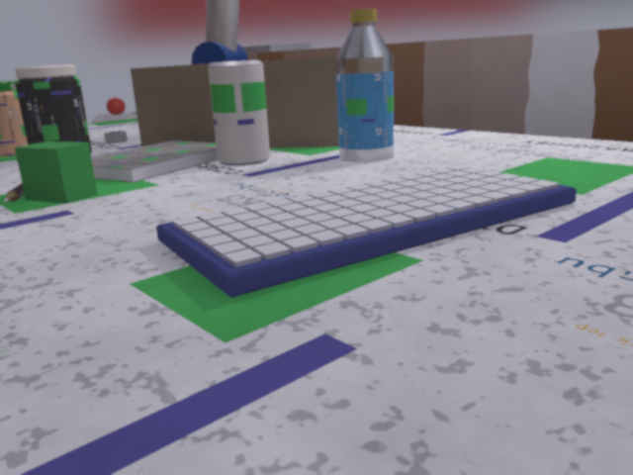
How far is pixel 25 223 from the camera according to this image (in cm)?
48.7

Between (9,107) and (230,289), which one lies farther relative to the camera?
(9,107)

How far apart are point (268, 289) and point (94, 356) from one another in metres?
0.100

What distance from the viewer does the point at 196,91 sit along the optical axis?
807 mm

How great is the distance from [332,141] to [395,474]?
2.159 feet

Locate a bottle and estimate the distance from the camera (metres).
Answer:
(365,92), 0.649 metres

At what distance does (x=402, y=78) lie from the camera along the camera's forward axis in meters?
1.188

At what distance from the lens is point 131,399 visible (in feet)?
0.728

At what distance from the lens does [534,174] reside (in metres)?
0.565

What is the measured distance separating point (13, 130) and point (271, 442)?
2.746ft

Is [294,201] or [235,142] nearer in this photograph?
[294,201]

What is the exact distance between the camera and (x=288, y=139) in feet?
2.650

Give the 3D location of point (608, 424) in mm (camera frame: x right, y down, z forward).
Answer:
(99, 63, 193)

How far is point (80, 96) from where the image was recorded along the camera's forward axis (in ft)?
2.615

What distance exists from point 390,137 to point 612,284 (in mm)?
409

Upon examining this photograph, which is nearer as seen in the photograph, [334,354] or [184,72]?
[334,354]

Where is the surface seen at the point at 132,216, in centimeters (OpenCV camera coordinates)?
(-16.0, -1.8, 49.1)

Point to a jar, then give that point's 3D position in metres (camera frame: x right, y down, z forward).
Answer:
(51, 104), at (-0.356, -0.179, 0.763)

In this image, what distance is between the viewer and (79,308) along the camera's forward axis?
0.308 meters
